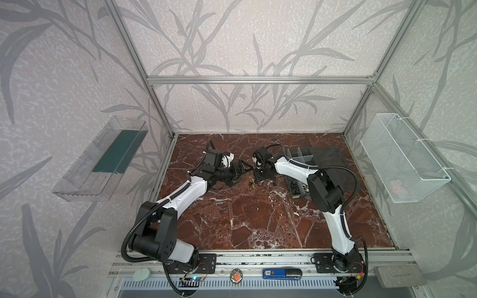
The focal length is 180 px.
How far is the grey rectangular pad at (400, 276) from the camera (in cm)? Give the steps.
Actual span ≈ 17.6 cm
Endpoints: (376, 277), (423, 275)
Span in the image = √((423 - 376)² + (277 - 275)²) = 47 px
Distance from the camera = focal length × actual span / span in the image = 180 × 17.6 / 47 = 67.4 cm
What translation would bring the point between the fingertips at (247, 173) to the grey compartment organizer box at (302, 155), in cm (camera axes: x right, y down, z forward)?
31.5, -7.8, 20.3
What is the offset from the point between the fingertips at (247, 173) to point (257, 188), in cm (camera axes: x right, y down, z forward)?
5.5, 10.0, 13.3
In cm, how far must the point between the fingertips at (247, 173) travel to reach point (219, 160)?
18.2
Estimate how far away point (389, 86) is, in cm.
89.8
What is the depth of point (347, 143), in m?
1.247
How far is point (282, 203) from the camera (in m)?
0.927
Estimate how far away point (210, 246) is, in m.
0.799
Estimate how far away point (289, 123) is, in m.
1.237
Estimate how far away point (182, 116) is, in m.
1.174
